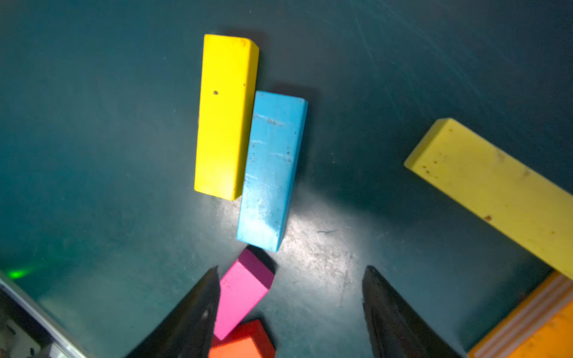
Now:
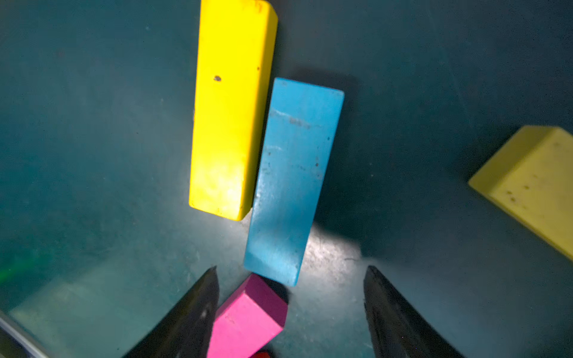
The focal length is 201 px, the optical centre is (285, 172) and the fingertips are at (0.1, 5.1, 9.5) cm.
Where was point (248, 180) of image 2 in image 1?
[239, 168]
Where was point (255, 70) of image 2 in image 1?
[242, 86]
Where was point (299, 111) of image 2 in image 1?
[273, 113]
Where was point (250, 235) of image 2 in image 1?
[241, 212]
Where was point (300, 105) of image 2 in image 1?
[274, 109]
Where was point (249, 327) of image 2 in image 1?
[242, 290]
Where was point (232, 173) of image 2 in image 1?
[227, 163]
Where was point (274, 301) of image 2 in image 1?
[261, 269]
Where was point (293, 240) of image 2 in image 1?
[274, 213]
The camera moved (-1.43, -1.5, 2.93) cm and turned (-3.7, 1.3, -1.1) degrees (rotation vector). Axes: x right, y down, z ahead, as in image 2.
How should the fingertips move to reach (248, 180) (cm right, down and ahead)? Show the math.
Same point in image 1: (239, 168)
Lens distortion: small
Corrected for the turn = (239, 168) rotated by (3.7, -1.3, 1.1) degrees = (234, 154)
Shift in y = 154 − 180 = -26 px
Pixels from centre = 154 − 172 = -18 px
Depth = (focal length × move down − pixels from centre × move ahead) / shift = (201 × (-1.5) − (-18) × 2.93) / (-26) = (-301.5 − (-52.74)) / (-26) = -248.76 / (-26) = 9.6 cm
Right of the camera = (x − centre x) × depth / focal length = (248 − 285) × 9.6 / 201 = -1.8 cm
Down from the camera = (y − centre y) × depth / focal length = (180 − 172) × 9.6 / 201 = 0.4 cm
From the fingertips = (right, down, depth) − fingertips = (-1.8, 0.4, 9.6) − (0.1, 5.1, 9.5) = (-1.9, -4.7, 0.1) cm
Between the fingers? no
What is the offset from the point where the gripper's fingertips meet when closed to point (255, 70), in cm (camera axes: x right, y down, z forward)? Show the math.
Same point in image 1: (242, 86)
Lens distortion: small
Corrected for the turn = (242, 86) rotated by (3.7, -1.3, 1.1) degrees = (238, 69)
Shift in x = 238 − 255 = -17 px
Pixels from centre = 238 − 285 = -47 px
Depth = (focal length × move right − pixels from centre × move ahead) / shift = (201 × (-1.43) − (-47) × 2.93) / (-17) = (-287.43 − (-137.71)) / (-17) = -149.72 / (-17) = 8.8 cm
Right of the camera ≈ -1.3 cm
Down from the camera ≈ -4.1 cm
From the fingertips = (right, down, depth) − fingertips = (-1.3, -4.1, 8.8) − (0.1, 5.1, 9.5) = (-1.4, -9.2, -0.7) cm
Between the fingers? no
